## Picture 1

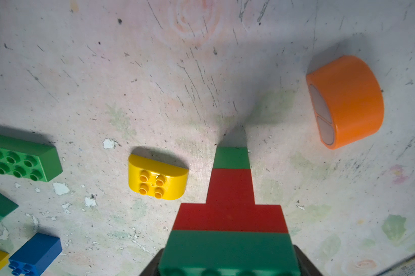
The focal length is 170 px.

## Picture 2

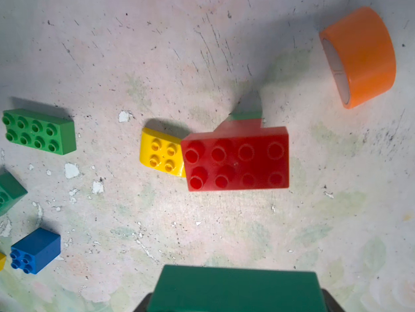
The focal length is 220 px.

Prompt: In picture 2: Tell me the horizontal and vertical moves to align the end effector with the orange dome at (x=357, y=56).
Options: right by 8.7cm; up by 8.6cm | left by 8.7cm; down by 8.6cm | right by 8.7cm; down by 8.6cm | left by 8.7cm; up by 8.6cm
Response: right by 8.7cm; up by 8.6cm

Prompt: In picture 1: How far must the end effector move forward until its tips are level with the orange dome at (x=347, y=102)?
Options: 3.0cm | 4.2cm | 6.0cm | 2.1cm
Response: 6.0cm

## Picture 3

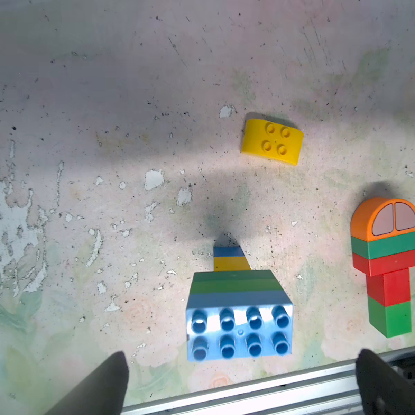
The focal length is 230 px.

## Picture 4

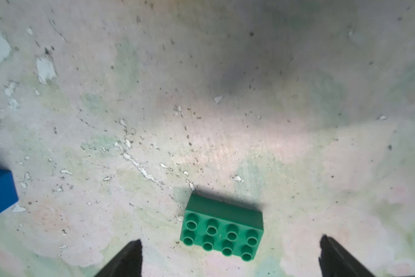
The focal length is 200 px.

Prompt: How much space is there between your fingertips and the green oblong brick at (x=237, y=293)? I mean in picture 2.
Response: 1.6cm.

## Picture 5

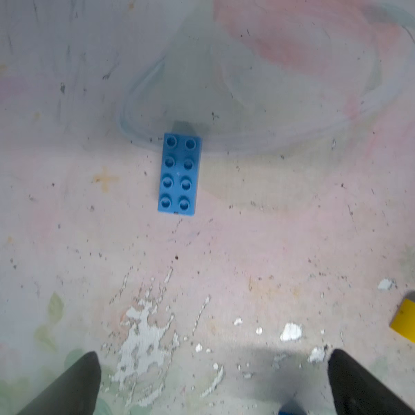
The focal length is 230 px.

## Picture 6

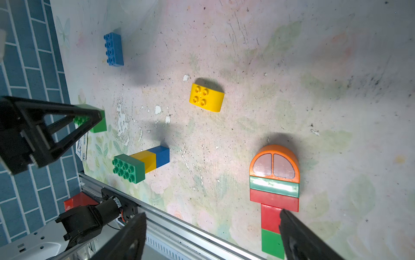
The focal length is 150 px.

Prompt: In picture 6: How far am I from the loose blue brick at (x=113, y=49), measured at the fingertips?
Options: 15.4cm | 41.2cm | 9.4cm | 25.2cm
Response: 41.2cm

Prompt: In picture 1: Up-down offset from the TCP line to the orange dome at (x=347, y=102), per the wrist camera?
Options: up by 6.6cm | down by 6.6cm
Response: up by 6.6cm

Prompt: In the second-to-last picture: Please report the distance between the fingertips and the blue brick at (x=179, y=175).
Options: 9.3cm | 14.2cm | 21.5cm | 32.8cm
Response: 14.2cm

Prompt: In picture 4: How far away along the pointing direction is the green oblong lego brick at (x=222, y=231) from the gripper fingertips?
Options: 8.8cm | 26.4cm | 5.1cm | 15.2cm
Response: 5.1cm

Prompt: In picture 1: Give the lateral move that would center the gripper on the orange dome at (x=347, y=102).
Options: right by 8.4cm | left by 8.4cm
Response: right by 8.4cm

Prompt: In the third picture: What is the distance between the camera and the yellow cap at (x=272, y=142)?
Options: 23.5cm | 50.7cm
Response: 23.5cm

